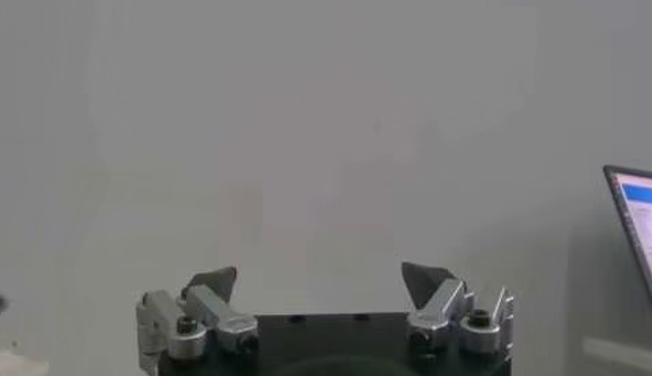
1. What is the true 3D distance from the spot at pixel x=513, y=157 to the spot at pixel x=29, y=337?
approximately 717 mm
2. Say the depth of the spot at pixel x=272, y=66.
approximately 613 mm
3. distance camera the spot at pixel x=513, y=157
approximately 699 mm
